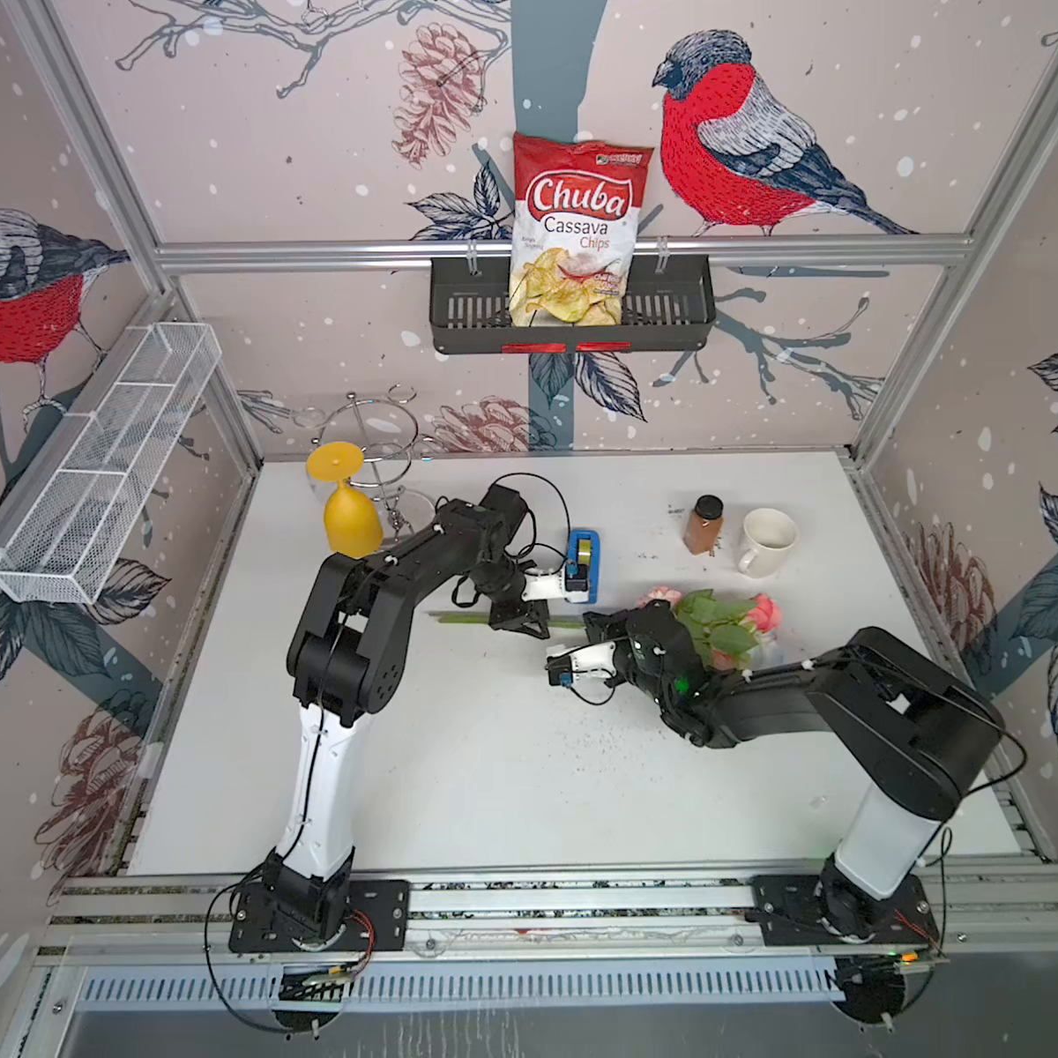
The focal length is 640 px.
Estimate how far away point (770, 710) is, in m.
0.606
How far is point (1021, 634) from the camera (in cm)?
87.8
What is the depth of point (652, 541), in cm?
110.5
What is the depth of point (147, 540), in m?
0.961
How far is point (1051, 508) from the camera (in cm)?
81.5
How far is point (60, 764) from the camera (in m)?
0.776
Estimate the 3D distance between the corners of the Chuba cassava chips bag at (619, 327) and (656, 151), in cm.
22.8
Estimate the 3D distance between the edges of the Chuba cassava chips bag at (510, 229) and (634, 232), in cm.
16.8
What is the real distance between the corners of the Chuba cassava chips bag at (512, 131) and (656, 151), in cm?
19.1
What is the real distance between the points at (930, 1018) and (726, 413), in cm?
90.6
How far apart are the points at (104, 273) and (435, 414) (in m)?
0.548
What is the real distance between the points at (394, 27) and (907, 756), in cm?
92.6
